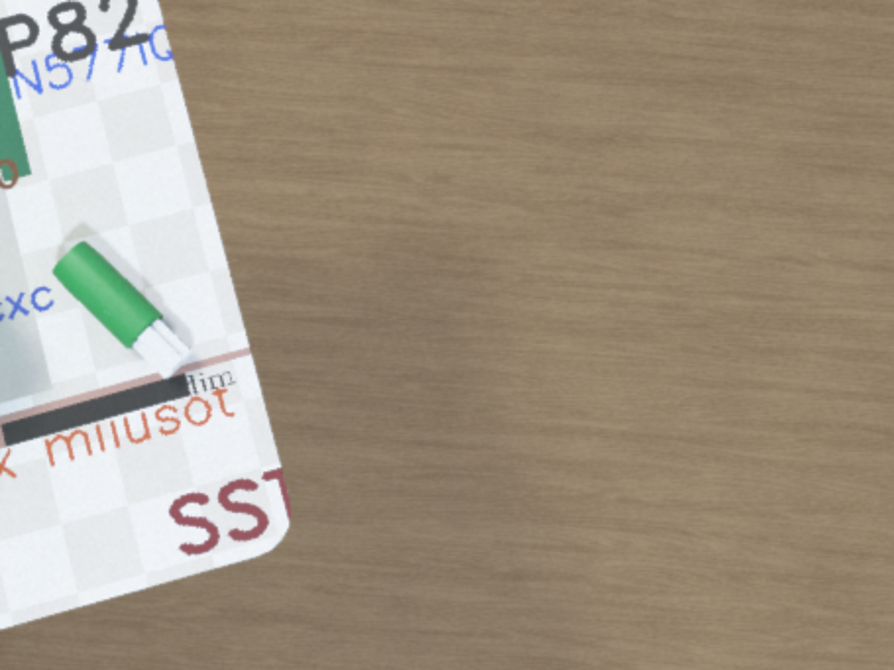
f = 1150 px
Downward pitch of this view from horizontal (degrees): 84 degrees
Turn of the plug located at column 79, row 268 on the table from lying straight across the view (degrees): 43 degrees
